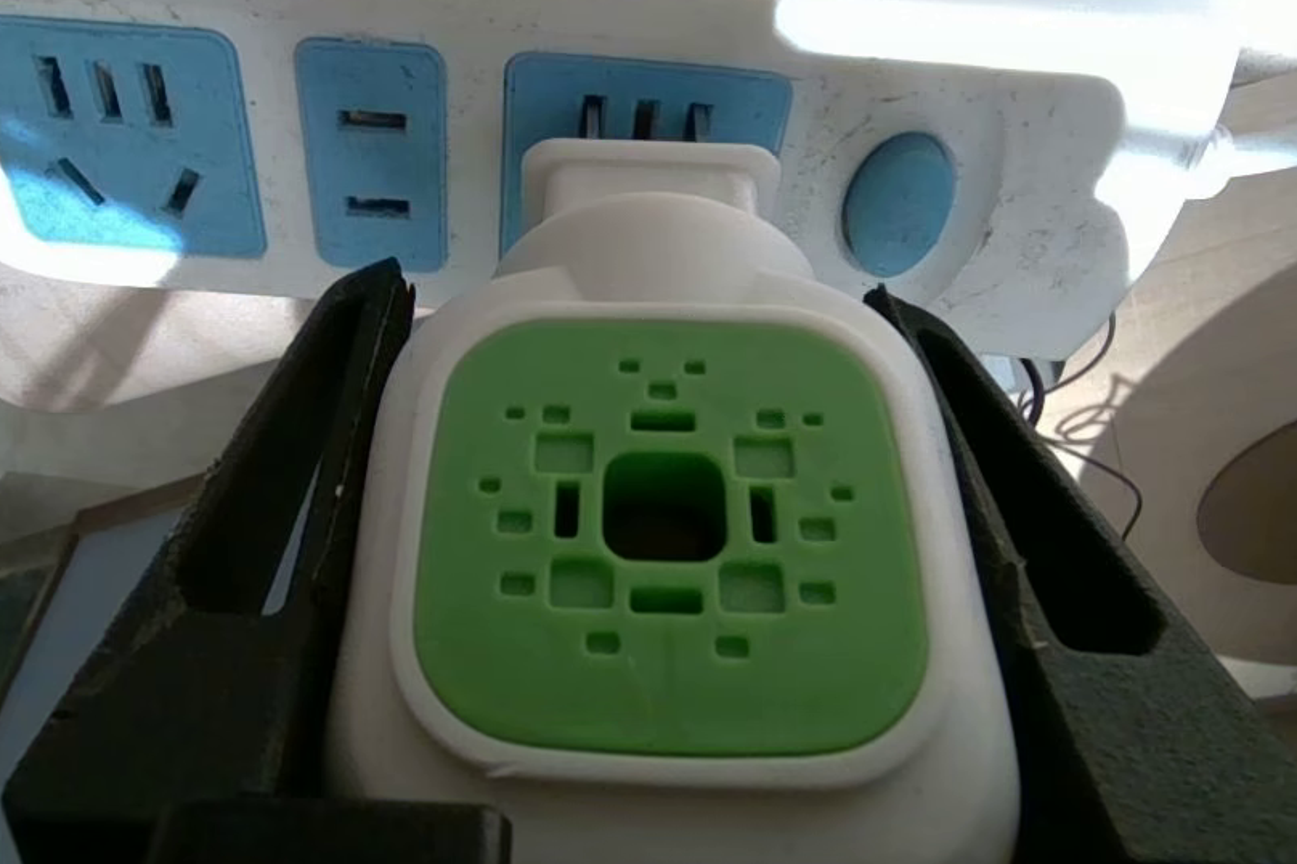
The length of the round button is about 2 cm.
